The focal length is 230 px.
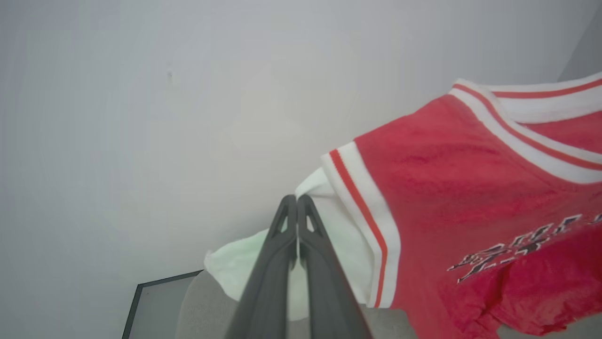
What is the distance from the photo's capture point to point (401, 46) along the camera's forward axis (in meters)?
0.372

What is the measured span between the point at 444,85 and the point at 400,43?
139 mm

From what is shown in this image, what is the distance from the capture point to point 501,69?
16.90 inches

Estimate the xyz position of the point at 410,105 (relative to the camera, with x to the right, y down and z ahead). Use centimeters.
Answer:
(21.9, -15.0, 45.4)

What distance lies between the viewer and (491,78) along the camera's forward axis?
0.439m

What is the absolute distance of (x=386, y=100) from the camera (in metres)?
0.440

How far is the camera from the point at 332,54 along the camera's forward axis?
0.366 metres

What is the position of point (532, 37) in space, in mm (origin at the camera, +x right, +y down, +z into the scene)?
(425, -262, 391)

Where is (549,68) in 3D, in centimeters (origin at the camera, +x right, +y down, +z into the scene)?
(51.5, -23.3, 44.3)

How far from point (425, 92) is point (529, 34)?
0.203m

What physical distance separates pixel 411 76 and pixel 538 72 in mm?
295

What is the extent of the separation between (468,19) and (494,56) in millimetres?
106

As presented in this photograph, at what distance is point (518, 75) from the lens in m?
0.445

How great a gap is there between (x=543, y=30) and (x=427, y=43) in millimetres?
235

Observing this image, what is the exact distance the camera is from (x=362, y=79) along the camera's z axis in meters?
0.403

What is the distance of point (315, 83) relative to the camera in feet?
1.294

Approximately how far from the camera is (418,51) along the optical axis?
38.2cm
